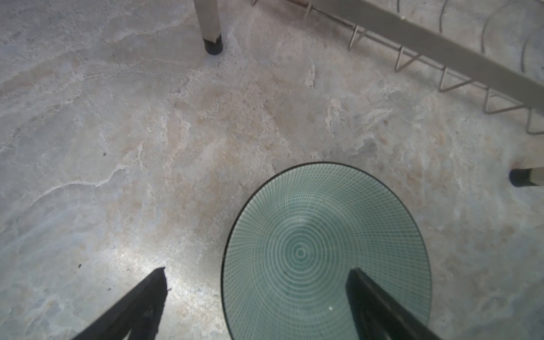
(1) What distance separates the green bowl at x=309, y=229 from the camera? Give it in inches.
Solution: 6
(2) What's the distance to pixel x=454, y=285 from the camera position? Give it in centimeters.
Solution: 16
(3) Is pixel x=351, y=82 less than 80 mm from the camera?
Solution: no
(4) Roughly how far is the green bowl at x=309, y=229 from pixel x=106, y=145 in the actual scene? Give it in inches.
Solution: 7
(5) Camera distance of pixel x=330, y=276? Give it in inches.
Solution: 6
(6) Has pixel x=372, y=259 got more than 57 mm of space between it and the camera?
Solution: yes
